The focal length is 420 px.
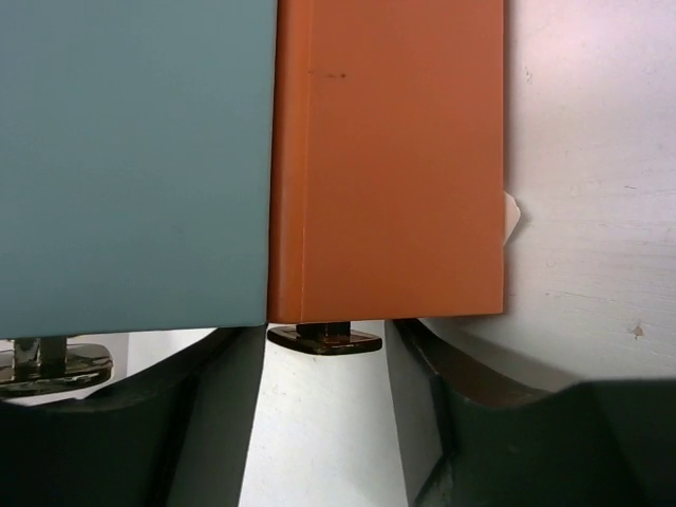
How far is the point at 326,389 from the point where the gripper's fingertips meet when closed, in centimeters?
7.1

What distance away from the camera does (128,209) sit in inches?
2.51

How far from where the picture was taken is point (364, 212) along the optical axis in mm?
89

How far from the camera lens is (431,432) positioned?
0.074 m

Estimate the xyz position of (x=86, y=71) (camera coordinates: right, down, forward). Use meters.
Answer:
(-0.038, -0.028, 0.062)

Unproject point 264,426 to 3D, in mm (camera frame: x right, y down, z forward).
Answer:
(-48, 107, 262)

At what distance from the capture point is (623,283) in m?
0.098

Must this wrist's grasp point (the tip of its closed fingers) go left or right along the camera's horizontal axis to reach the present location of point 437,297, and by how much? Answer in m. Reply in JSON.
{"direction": "right", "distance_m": 0.029}

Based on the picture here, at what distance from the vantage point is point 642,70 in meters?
0.097

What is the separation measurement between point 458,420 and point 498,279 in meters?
0.068

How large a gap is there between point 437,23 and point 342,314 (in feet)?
0.249

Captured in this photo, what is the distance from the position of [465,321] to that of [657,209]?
0.061 m

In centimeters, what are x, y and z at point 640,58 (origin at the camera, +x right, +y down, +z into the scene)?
(7.1, -4.7, 9.8)

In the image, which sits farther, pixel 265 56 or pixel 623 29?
pixel 623 29

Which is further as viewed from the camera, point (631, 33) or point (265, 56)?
point (631, 33)

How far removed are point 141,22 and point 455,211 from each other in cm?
7.8

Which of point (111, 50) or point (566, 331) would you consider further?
point (566, 331)

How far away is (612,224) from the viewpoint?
0.101 metres

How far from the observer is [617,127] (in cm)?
10.1

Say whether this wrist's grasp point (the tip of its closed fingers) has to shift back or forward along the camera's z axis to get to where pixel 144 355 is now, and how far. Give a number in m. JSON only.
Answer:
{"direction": "forward", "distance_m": 0.501}

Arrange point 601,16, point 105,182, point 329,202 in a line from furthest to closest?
point 601,16 → point 329,202 → point 105,182

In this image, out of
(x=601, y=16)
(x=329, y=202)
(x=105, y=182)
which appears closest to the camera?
(x=105, y=182)

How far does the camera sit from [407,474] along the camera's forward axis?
0.105 metres

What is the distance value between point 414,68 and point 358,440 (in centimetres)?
15.0

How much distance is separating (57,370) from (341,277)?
60mm

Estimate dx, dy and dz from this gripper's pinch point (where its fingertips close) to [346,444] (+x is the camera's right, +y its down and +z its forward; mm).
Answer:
(8, 66, 39)

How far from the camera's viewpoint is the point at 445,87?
0.342ft
